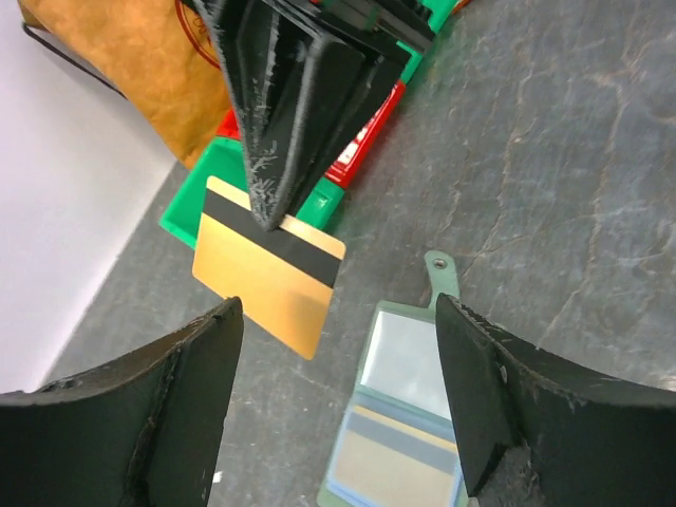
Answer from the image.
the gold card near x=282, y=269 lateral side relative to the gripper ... Left.
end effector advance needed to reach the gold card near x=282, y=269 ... 2.6 centimeters.
